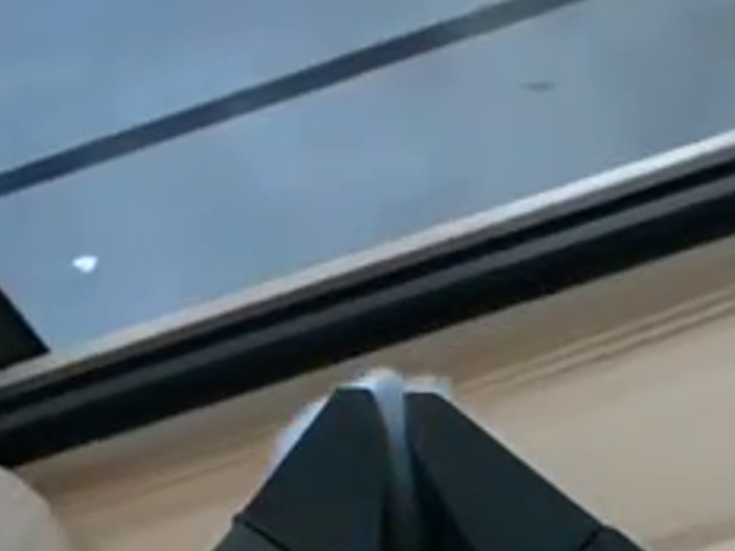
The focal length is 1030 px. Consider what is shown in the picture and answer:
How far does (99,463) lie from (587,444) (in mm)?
155

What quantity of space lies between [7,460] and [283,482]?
0.280 meters

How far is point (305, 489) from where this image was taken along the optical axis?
8.1 cm

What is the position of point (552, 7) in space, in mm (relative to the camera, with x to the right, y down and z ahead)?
(334, -487, 1888)

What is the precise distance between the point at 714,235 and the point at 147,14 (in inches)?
81.14

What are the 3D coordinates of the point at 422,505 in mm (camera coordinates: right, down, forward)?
(4, 19, 86)

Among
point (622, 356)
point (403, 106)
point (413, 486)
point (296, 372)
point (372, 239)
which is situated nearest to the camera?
point (413, 486)

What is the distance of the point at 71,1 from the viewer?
2354 mm

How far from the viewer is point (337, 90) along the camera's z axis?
1.881m

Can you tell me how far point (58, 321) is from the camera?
1.662 meters

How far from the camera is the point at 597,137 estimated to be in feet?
5.360

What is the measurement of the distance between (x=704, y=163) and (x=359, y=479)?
28.5 centimetres

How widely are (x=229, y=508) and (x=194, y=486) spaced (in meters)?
0.015

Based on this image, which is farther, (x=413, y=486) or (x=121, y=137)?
(x=121, y=137)

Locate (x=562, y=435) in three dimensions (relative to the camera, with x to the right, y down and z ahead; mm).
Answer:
(56, 47, 302)

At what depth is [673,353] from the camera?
0.312 metres

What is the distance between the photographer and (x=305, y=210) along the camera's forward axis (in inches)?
66.61

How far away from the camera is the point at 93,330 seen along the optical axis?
5.325 feet

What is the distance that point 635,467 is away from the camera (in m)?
0.290

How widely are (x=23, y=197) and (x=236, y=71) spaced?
18.72 inches

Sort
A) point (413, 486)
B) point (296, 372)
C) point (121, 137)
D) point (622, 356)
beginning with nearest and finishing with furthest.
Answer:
point (413, 486)
point (622, 356)
point (296, 372)
point (121, 137)

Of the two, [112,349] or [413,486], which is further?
[112,349]

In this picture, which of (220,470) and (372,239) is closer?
(220,470)
